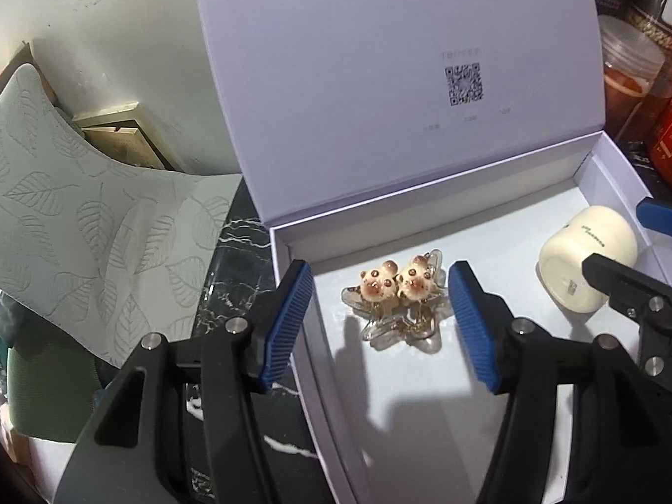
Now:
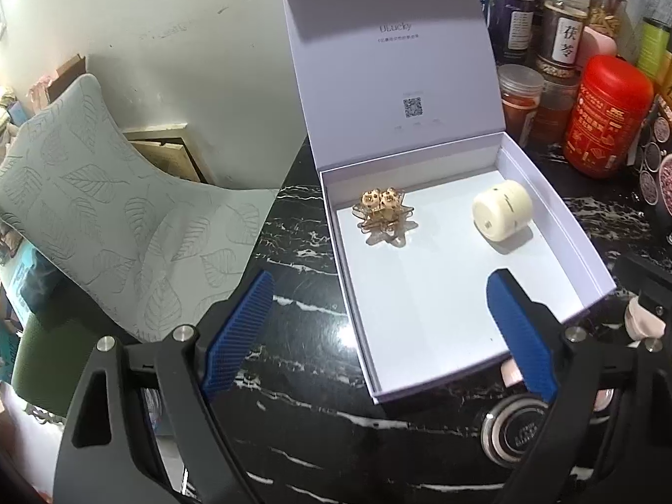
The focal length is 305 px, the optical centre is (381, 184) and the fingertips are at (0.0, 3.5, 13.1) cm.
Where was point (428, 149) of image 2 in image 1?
[482, 170]
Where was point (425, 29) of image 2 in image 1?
out of view
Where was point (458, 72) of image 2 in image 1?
[546, 16]
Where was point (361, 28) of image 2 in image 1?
out of view
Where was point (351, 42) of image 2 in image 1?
out of view
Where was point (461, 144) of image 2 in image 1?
[537, 157]
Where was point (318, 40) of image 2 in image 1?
out of view
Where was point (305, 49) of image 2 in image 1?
out of view
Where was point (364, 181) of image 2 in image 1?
[365, 229]
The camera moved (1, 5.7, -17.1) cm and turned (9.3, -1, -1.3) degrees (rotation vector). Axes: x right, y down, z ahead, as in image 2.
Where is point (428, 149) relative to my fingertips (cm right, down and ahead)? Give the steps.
Match in image 1: (482, 170)
Lens distortion: small
With the camera's turn undone = (482, 170) rotated by (-9.3, 1, 1.3) degrees = (488, 222)
Parallax in y = 222 - 149 = 73 px
Pixels from centre = 222 - 184 = 38 px
Depth = (focal length * move down - pixels from centre * move ahead) / parallax = (305 * 5.7 - 38 * (-17.1)) / 73 = (1738.5 - (-649.8)) / 73 = 2388.3 / 73 = 32.7 cm
Right of the camera = (x - centre x) * depth / focal length = (428 - 381) * 32.7 / 305 = 5.0 cm
Down from the camera = (y - centre y) * depth / focal length = (149 - 184) * 32.7 / 305 = -3.8 cm
Offset = (right, down, depth) - fingertips = (5.0, -3.8, 32.7) - (0.0, 3.5, 13.1) = (5.0, -7.3, 19.6) cm
Between the fingers? no
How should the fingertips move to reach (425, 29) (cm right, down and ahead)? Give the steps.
Match in image 1: out of view, so can't triangulate
Estimated depth: about 29.9 cm
Right of the camera: about 4.8 cm
Down from the camera: about -16.8 cm
Offset = (right, down, depth) - fingertips = (4.8, -16.8, 29.9) - (0.0, 3.5, 13.1) = (4.8, -20.3, 16.8) cm
Between the fingers? no
